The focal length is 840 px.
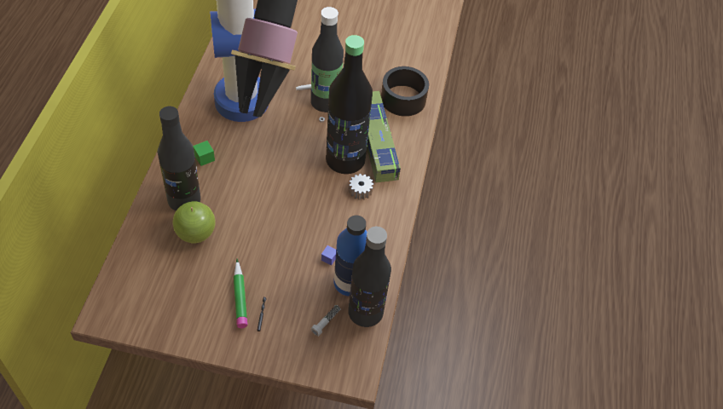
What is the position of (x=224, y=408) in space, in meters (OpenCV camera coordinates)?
(-0.326, 0.487, 1.993)

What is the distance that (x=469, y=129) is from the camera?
8.421 feet

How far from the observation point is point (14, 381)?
5.131 feet

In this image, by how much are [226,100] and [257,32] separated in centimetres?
51.2

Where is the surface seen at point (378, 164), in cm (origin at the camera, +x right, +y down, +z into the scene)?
(3.2, -7.3, 154.9)

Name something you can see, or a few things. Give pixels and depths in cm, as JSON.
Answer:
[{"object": "bottle", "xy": [326, 60], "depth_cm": 155.3}, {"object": "bolt", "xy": [325, 320], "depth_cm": 137.6}, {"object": "gear", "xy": [361, 187], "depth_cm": 153.5}, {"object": "box", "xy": [381, 144], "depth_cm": 157.8}]

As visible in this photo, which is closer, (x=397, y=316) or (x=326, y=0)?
(x=326, y=0)

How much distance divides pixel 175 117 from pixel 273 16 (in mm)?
291

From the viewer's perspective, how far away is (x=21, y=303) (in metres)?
1.52

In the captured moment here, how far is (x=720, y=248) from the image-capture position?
236.5 centimetres

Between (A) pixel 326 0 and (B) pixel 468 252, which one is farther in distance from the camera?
(B) pixel 468 252

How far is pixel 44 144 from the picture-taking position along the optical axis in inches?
58.25

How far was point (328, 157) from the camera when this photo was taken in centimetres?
156.7

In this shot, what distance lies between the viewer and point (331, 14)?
4.905ft

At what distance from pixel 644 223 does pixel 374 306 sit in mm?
1330

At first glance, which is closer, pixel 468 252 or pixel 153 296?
pixel 153 296

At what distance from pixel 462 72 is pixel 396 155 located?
4.018ft

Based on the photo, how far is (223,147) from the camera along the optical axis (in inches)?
62.85
